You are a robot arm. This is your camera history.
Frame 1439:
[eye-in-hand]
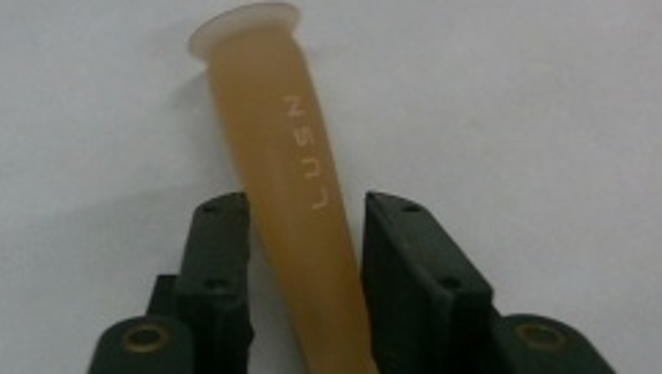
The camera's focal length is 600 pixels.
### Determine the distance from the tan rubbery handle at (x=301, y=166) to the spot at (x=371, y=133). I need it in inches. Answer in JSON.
{"result_in": 1}

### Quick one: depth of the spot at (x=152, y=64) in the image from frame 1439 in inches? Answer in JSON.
{"result_in": 4}

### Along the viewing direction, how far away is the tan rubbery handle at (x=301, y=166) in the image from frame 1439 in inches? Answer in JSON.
{"result_in": 4}

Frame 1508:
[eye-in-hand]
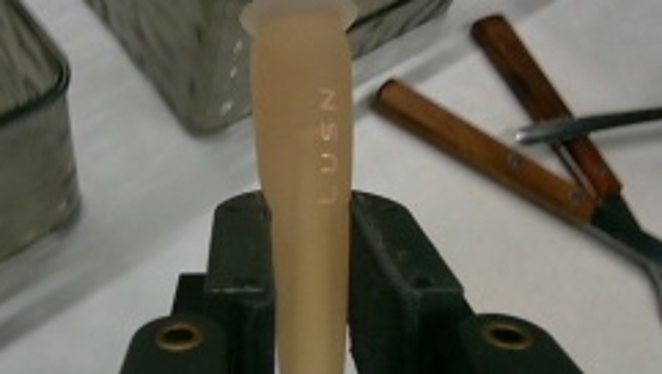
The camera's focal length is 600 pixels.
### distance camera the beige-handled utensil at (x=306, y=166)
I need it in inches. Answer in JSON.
{"result_in": 4}

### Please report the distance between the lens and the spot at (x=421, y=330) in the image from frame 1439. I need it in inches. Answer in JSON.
{"result_in": 3}

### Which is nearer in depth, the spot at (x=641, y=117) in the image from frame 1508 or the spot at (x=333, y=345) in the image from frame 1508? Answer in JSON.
{"result": "spot at (x=333, y=345) in the image from frame 1508"}

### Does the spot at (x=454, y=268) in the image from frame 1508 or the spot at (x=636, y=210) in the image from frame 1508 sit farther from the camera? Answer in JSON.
{"result": "spot at (x=636, y=210) in the image from frame 1508"}

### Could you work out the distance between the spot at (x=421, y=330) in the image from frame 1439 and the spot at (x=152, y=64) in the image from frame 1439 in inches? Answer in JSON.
{"result_in": 3}

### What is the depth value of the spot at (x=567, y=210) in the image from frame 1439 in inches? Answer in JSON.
{"result_in": 5}

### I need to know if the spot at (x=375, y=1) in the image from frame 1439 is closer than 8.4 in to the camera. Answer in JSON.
{"result": true}

